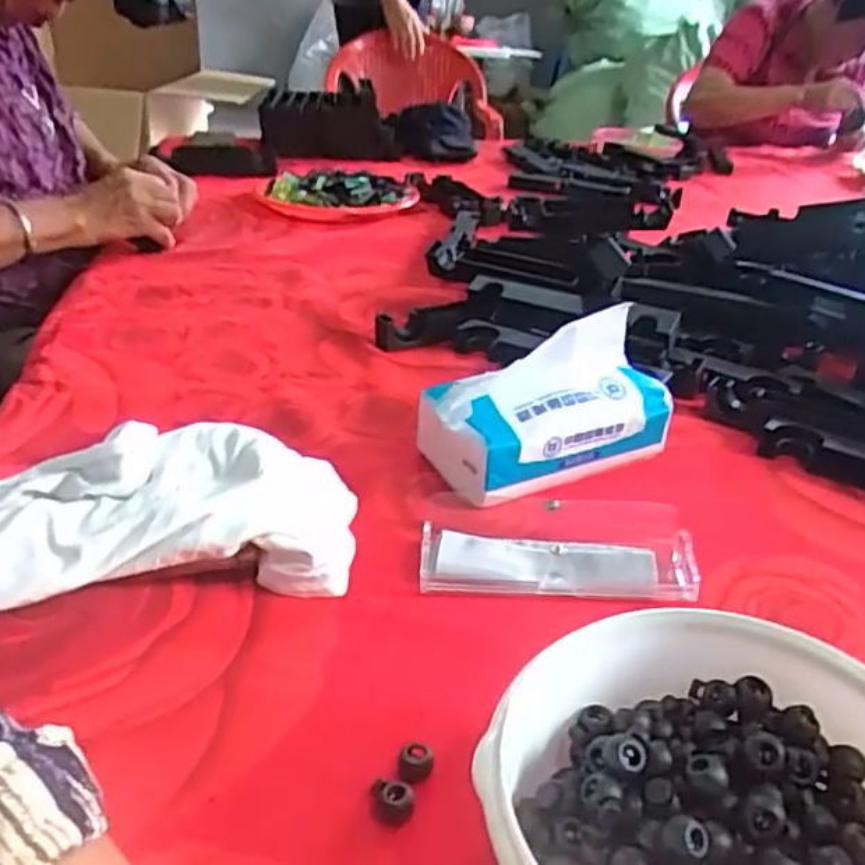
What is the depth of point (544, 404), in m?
0.518
